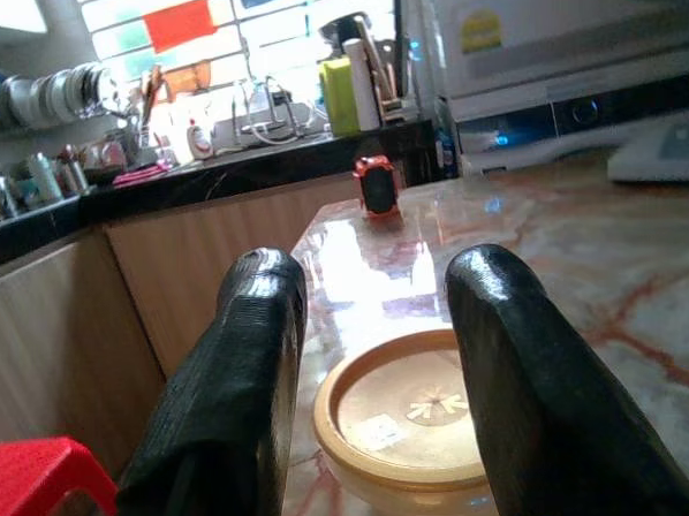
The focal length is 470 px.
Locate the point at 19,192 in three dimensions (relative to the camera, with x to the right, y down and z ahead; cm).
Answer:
(-98.7, -19.7, 140.8)

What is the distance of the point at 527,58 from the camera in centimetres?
89.3

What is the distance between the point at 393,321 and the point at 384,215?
0.345 m

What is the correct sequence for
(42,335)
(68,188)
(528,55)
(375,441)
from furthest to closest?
(68,188) → (42,335) → (528,55) → (375,441)

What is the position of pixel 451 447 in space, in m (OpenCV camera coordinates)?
(0.044, 0.078, 0.192)

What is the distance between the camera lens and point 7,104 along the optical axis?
152.2 cm

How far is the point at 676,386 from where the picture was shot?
0.246 meters

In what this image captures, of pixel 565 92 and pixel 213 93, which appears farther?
pixel 213 93

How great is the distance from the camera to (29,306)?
1066 mm

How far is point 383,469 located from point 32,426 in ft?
3.712

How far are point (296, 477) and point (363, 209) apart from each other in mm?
538

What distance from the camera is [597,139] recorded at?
0.881 meters

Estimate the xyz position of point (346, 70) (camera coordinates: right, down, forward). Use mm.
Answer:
(5, -453, 1124)

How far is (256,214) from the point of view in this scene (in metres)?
1.219

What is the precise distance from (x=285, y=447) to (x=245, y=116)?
161.3cm

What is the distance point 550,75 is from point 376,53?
418 millimetres

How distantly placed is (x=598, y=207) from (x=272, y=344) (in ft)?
1.814

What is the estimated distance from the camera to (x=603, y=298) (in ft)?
1.127

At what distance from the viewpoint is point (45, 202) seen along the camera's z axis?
1.392 meters

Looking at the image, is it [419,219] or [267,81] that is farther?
[267,81]

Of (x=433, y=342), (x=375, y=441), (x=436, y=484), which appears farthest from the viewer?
(x=433, y=342)

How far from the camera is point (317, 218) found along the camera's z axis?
79.9cm

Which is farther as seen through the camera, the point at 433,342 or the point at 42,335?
the point at 42,335
